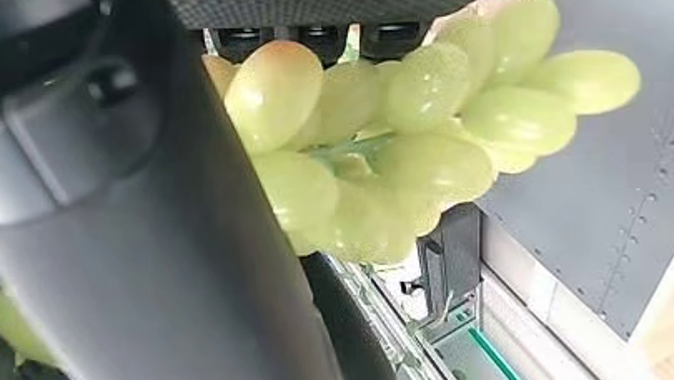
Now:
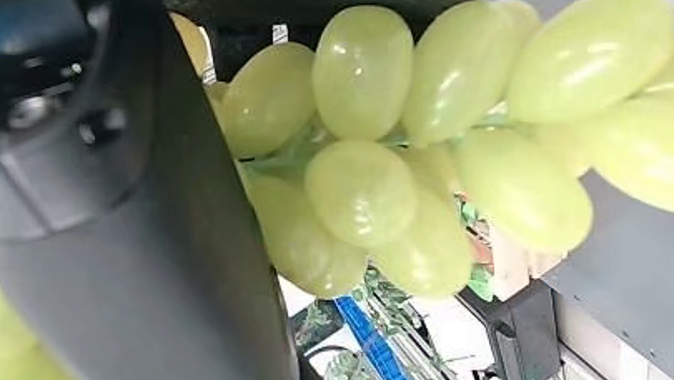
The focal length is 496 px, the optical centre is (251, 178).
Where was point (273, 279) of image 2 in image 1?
on the gripper
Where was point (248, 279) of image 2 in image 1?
on the gripper
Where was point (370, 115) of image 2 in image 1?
moved
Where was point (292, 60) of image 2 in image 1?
moved
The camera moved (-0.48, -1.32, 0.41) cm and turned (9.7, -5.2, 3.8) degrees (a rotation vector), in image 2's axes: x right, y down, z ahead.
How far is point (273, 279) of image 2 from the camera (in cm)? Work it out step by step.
Match in image 1: it moves with the camera, so can't triangulate
Depth by eye ≈ 7.5 cm
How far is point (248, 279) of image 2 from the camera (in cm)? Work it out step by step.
Match in image 1: it moves with the camera, so can't triangulate
Depth by eye ≈ 6.7 cm
